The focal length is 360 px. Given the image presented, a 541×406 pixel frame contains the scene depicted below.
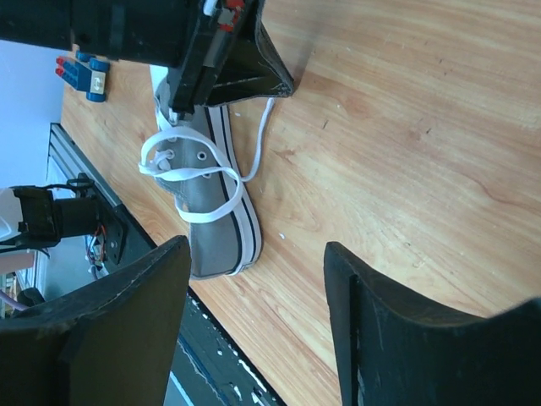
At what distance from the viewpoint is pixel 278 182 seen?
0.320 m

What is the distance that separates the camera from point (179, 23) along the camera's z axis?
7.62 inches

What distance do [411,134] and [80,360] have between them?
0.225 m

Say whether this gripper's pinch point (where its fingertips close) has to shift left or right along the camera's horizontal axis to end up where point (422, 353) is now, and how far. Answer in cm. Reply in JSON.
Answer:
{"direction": "right", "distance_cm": 2.7}

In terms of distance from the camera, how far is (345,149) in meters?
0.270

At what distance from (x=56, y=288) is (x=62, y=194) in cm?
23.3

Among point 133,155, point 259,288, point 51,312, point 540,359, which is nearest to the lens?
point 540,359

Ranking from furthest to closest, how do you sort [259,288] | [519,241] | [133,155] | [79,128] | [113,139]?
[79,128] → [113,139] → [133,155] → [259,288] → [519,241]

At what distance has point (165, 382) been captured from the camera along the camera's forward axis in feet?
0.357

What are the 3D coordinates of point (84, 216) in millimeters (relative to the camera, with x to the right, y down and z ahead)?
(-292, 22, 570)

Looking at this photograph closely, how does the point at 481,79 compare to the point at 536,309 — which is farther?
the point at 481,79

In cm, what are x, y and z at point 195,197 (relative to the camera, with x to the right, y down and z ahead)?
(-6.4, -0.5, 31.1)

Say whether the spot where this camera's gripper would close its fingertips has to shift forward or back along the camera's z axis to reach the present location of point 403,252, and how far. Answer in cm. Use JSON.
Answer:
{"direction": "forward", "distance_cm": 9.5}

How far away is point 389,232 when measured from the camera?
0.250 metres

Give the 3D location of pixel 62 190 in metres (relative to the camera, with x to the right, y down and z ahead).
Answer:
(-0.432, -0.025, 0.748)

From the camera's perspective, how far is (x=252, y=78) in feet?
0.863

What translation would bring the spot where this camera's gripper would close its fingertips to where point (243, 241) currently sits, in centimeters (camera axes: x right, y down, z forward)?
(-1.7, 1.7, 17.3)

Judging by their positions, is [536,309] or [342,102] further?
[342,102]

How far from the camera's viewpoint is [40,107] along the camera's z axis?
746 mm

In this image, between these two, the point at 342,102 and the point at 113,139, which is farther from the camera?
the point at 113,139

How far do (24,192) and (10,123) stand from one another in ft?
1.058

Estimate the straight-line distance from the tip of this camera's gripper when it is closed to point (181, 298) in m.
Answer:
0.037

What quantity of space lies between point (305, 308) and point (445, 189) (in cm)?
15.1

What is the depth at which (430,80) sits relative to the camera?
0.735 feet

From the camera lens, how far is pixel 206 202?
1.018 ft

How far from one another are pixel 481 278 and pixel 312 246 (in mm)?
125

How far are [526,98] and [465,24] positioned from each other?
56 mm
